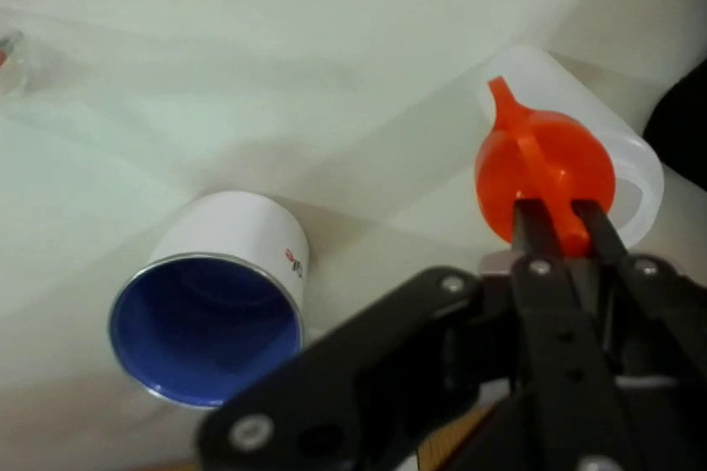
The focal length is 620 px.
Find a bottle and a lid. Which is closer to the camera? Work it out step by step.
Bottle: pixel (559, 82), depth ≈ 29.5 cm
Lid: pixel (510, 164), depth ≈ 18.3 cm
Depths: 18.3 < 29.5
Closer: lid
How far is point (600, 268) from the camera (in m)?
0.137
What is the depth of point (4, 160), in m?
0.362
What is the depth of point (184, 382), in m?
0.338
